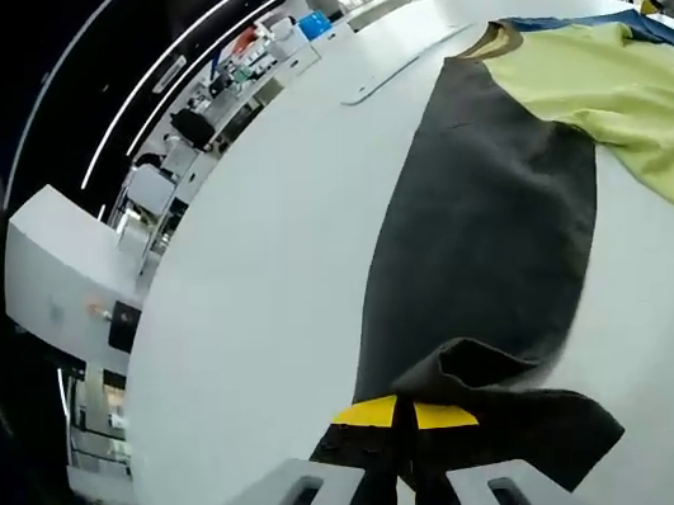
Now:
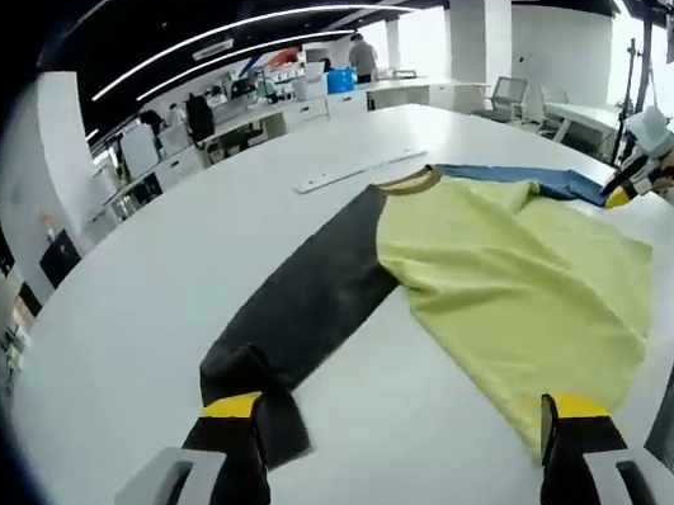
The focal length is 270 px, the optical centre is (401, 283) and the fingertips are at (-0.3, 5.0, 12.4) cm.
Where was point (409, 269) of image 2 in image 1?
[602, 120]
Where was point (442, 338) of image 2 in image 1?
out of view
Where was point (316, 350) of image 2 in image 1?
[565, 282]
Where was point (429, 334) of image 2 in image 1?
out of view
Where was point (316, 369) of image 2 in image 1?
[578, 311]
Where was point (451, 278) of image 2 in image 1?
[648, 126]
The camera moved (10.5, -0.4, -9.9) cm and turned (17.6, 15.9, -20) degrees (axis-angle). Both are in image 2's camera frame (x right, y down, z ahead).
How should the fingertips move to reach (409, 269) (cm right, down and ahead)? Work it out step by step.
In image 1: (602, 120)
Lens distortion: too large to triangulate
Depth ≈ 27.2 cm
Right of the camera = (x - centre x) × depth / focal length = (409 - 401) × 27.2 / 270 = 0.8 cm
Down from the camera = (y - centre y) × depth / focal length = (269 - 283) × 27.2 / 270 = -1.4 cm
Offset = (right, down, depth) - fingertips = (0.8, -1.4, 27.2) - (-0.3, 5.0, 12.4) = (1.1, -6.4, 14.8) cm
Is that point where the fingertips would close? no
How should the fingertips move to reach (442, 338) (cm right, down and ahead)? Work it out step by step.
In image 1: out of view, so can't triangulate
Depth ≈ 22.0 cm
Right of the camera = (x - centre x) × depth / focal length = (442 - 401) × 22.0 / 270 = 3.3 cm
Down from the camera = (y - centre y) × depth / focal length = (338 - 283) × 22.0 / 270 = 4.5 cm
Offset = (right, down, depth) - fingertips = (3.3, 4.5, 22.0) - (-0.3, 5.0, 12.4) = (3.6, -0.5, 9.6) cm
Is that point where the fingertips would close? no
